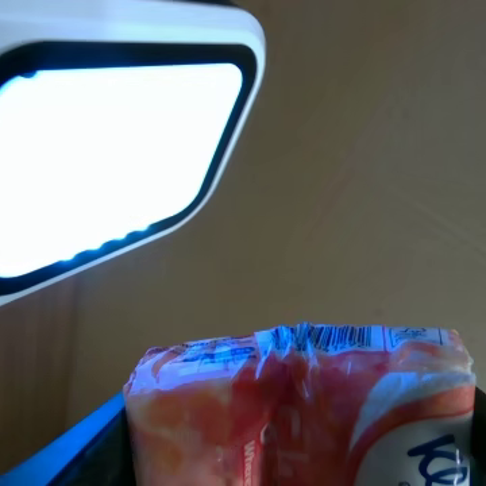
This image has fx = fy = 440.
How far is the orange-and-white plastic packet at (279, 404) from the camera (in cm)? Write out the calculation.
Real span ≈ 6.0 cm
Opposite edges: (126, 404), (473, 404)
Span in pixels = 473 − 126 = 347 px
Distance = focal length × real span / span in pixels = 440 × 6.0 / 347 = 7.6 cm
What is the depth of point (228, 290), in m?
0.310
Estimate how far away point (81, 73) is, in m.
0.091
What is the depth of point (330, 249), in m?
0.260
